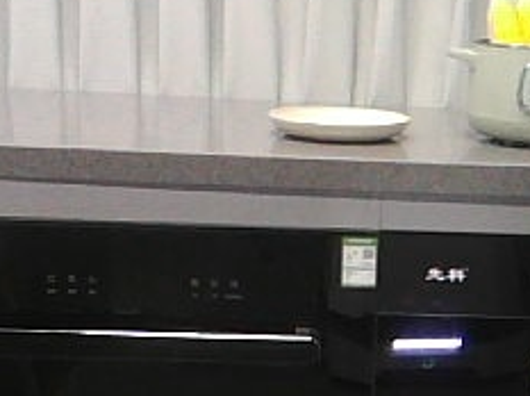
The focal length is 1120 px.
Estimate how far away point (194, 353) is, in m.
1.42
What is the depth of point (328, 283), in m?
1.41
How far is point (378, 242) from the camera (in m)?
1.40
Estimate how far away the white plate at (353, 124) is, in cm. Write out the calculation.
Actual size ≈ 17.6 cm
Endpoints: (271, 120), (403, 128)
Apparent size = √((403 − 271)² + (128 − 120)²) = 132 px
Distance = focal length × actual size ÷ apparent size = 1120 × 17.6 ÷ 132 = 149.3 cm
